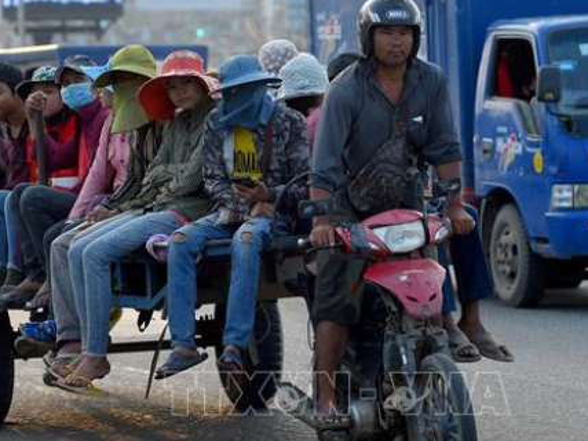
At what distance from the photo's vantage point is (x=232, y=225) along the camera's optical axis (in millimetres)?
12209

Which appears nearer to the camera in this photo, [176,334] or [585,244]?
[176,334]

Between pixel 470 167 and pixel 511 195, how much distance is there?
1.41 metres

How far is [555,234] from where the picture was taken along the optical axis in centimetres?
2058

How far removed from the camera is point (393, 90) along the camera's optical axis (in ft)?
37.4

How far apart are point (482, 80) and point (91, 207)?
30.7 ft

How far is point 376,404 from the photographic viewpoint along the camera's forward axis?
1118 cm

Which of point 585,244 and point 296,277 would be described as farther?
point 585,244

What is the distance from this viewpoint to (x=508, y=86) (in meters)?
22.5

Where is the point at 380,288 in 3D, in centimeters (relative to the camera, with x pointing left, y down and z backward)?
(-32, 25, -1091)

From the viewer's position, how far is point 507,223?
22004 millimetres

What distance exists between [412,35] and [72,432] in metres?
4.57

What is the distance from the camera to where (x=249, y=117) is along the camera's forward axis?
12.2 meters

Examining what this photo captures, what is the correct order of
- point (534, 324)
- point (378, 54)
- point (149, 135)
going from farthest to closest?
point (534, 324), point (149, 135), point (378, 54)

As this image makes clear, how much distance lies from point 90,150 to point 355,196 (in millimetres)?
3554

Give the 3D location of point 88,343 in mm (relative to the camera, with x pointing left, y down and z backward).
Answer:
(887, 533, -12828)

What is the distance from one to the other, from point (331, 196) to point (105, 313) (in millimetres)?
1860

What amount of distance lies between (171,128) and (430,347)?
262 cm

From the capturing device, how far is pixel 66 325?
13.4 m

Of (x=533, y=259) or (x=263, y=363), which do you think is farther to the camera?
(x=533, y=259)

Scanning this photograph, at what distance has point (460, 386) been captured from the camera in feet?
34.0

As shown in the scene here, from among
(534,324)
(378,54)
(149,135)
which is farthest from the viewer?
(534,324)

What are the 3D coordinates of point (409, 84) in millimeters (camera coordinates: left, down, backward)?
(-445, -522, -11391)
